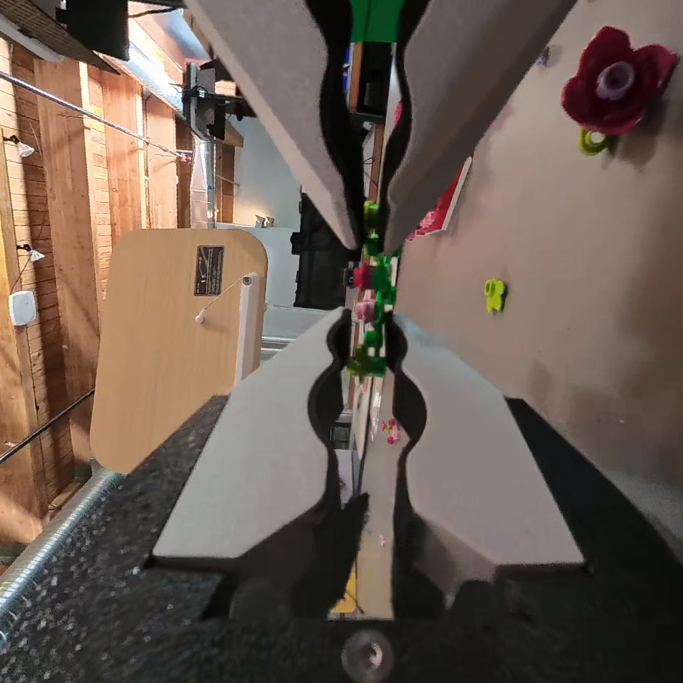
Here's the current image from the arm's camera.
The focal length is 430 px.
**Compute the depth difference, pixel 41,98 minus the green lego stem seen at 377,305.
A) 226cm B) 401cm C) 712cm D) 128cm**
B

**What depth would a depth sensor at the camera report for the pale wooden tabletop seen at 177,344?
A) 60cm B) 13cm C) 36cm D) 22cm**
A

**Which of the beige counter seen at 655,344 and pixel 590,322 is at the greater distance from the camera?
A) the beige counter seen at 655,344 B) pixel 590,322**
B

**What's the z-distance of pixel 669,39 from the camera?
A) 10cm B) 5cm**
A

**Please estimate how far the green lego stem seen at 377,305 lies from the pale wooden tabletop seen at 177,344.
A) 32cm B) 54cm**
B

**Say the depth of pixel 449,430.
A) 9cm B) 16cm**
A

**what is distance of pixel 380,410 to the camera
A) 78cm B) 46cm**
B

**For this image, determine the depth of pixel 466,146.
A) 8cm B) 15cm**
A

